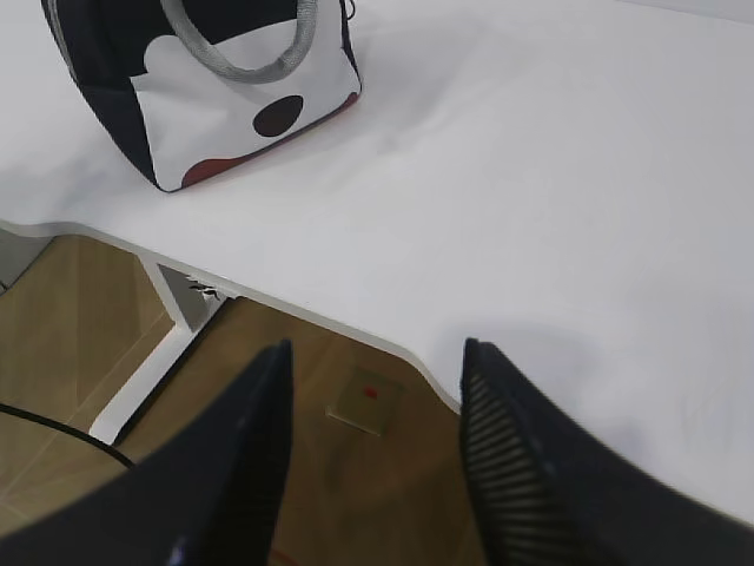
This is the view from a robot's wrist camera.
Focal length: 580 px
> If I'm the end effector, what's the offset to the grey zipper @ (55, 24) from my fingertips?
1: left 9 inches / down 2 inches / forward 15 inches
2: right 9 inches / up 2 inches / forward 15 inches
3: right 9 inches / down 2 inches / forward 15 inches
4: left 9 inches / up 2 inches / forward 15 inches
4
